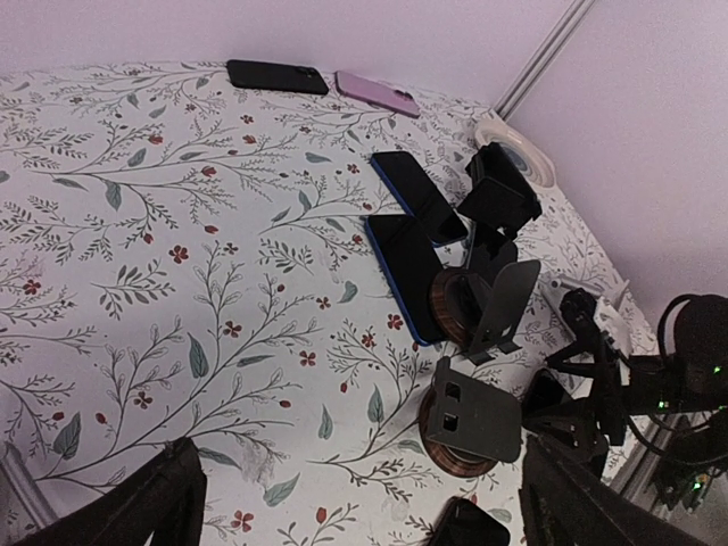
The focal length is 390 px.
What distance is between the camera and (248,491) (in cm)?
21.8

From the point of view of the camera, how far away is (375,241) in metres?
0.384

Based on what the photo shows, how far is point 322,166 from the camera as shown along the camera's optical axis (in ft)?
1.414

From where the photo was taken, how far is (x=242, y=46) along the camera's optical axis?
47.7 cm

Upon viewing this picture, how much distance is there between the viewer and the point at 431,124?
61.2 centimetres

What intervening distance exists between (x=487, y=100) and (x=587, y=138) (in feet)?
0.797

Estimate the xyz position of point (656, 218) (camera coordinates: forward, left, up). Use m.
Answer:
(0.581, -0.559, 0.092)

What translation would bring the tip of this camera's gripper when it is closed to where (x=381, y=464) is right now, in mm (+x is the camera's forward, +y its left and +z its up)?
(173, -16, -97)

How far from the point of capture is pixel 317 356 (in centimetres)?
29.8

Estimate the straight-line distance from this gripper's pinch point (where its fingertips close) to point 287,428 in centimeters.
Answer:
18.1

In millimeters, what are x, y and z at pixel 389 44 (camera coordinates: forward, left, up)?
(577, -49, 374)

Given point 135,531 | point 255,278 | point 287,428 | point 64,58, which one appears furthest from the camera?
point 64,58

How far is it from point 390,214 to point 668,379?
12.75 inches

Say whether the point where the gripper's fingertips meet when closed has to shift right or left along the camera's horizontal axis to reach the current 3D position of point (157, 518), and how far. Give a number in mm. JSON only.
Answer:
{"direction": "left", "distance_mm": 47}

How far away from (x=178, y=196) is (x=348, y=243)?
0.171 m

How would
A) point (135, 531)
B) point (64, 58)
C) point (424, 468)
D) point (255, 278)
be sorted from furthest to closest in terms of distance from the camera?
point (64, 58) → point (255, 278) → point (424, 468) → point (135, 531)

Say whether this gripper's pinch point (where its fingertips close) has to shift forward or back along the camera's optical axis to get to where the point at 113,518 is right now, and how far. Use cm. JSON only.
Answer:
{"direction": "back", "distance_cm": 4.1}

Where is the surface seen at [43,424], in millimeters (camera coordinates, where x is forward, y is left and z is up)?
(180, 206, -102)

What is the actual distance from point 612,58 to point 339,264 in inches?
28.00

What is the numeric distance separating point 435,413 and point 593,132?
2.268ft

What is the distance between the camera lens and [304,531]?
216 mm

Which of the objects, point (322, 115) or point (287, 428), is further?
point (322, 115)

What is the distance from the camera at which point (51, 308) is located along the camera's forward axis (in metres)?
0.222

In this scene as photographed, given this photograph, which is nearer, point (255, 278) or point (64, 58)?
point (255, 278)

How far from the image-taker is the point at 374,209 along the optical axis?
42.5 cm

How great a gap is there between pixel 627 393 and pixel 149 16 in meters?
0.669

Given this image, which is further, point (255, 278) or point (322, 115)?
point (322, 115)
